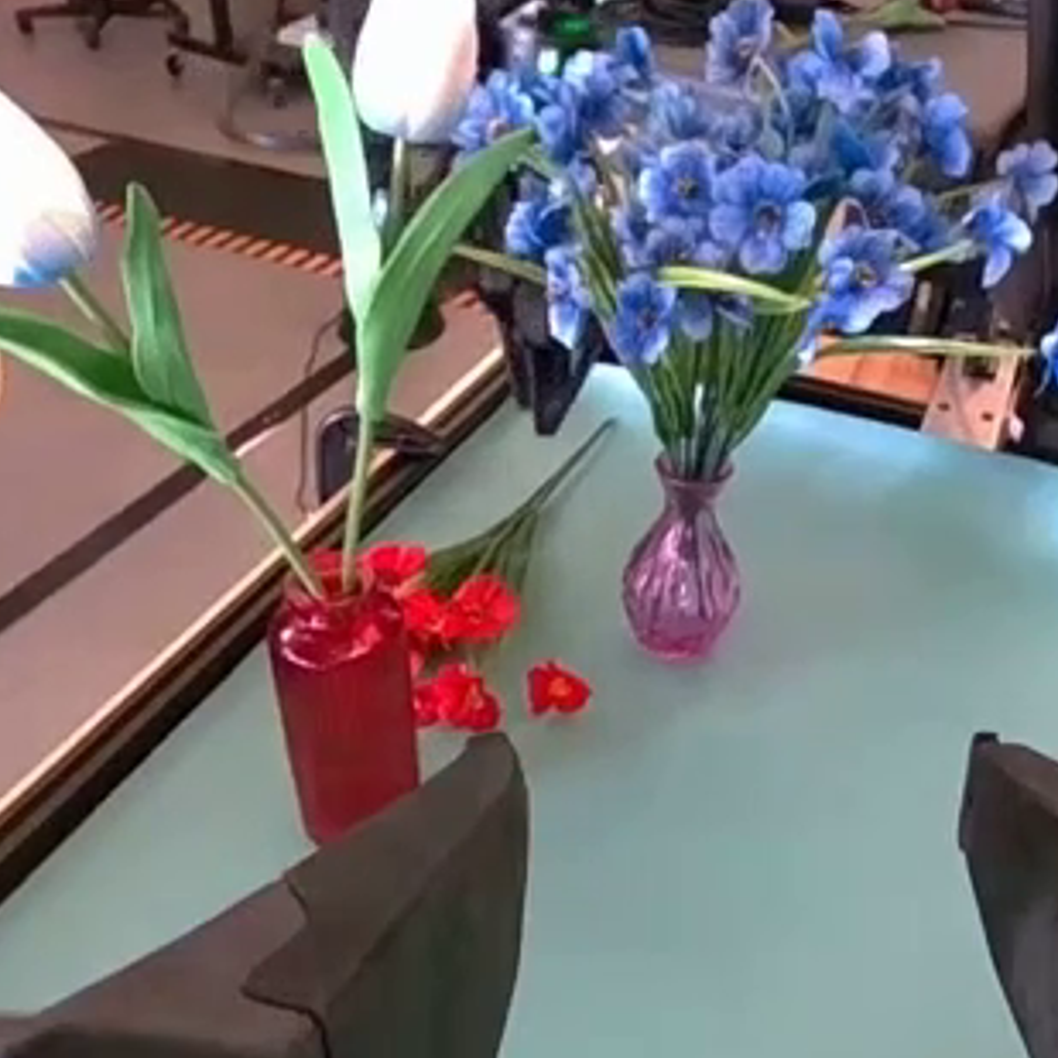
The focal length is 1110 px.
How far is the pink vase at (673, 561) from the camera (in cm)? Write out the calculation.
Actual span ≈ 5.3 cm
Endpoints: (628, 561), (734, 561)
Apparent span = 734 - 628 = 106 px
Distance from the camera = focal length × actual span / apparent span = 1110 × 5.3 / 106 = 55.5 cm
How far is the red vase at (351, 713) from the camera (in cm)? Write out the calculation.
Actual span ≈ 4.8 cm
Endpoints: (284, 721), (410, 707)
Apparent span = √((410 - 284)² + (721 - 707)²) = 127 px
Distance from the camera = focal length × actual span / apparent span = 1110 × 4.8 / 127 = 42.0 cm
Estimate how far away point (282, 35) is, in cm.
371.1
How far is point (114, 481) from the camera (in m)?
2.138
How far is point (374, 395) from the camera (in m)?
0.360
